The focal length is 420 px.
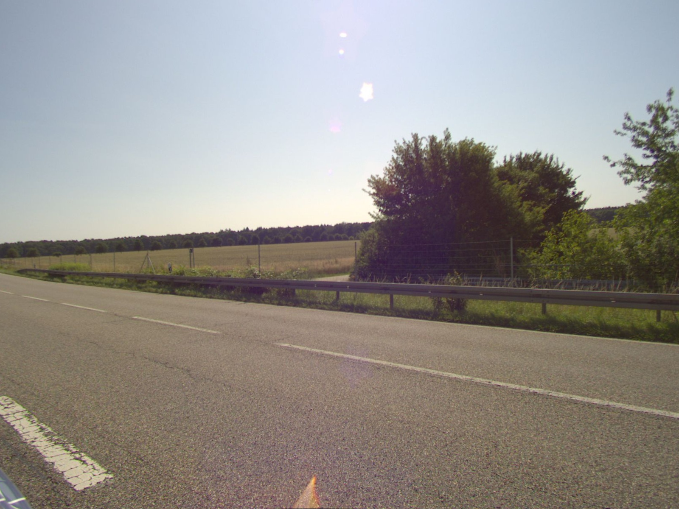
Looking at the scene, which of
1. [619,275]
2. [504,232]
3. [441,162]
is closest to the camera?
[619,275]

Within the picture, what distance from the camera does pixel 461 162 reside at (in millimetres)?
19556

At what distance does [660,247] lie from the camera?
51.5ft

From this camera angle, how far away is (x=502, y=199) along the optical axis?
18952 mm

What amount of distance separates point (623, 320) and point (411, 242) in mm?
11792

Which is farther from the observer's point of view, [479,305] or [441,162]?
[441,162]

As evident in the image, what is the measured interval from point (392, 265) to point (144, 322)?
11.9 meters

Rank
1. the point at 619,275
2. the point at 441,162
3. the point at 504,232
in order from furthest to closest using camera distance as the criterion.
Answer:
the point at 441,162 > the point at 504,232 > the point at 619,275

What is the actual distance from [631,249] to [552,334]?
303 inches

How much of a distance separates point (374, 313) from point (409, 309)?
3.10ft

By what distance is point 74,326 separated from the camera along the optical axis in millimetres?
9785

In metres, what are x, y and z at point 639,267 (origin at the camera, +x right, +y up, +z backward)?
(9.38, -0.40, -13.77)

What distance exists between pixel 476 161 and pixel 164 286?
1593 centimetres

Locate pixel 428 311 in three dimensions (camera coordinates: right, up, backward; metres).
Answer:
(2.21, -1.39, -10.67)

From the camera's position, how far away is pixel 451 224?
750 inches

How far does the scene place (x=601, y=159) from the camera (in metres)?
16.2

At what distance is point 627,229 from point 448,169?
8.31 meters

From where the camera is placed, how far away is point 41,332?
8.96 meters

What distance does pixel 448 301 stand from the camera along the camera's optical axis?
1096 cm

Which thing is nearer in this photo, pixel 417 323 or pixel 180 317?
pixel 417 323

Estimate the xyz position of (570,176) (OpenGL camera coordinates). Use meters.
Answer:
(22.09, 7.28, -41.62)

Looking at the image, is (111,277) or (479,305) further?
(111,277)

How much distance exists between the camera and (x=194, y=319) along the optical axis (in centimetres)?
1090
